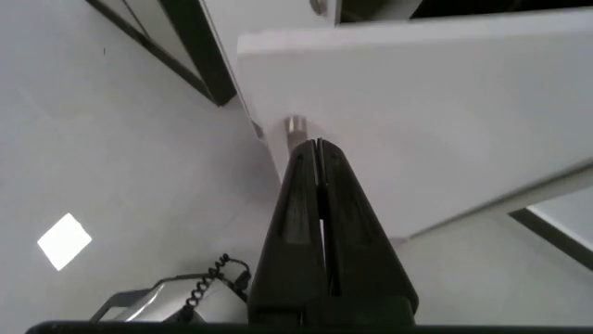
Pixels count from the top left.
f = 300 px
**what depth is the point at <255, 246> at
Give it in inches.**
37.8

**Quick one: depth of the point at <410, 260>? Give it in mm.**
945

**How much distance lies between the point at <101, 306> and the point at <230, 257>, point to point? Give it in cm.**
45.1

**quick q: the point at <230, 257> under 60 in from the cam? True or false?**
True

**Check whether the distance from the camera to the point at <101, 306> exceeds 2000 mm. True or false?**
False

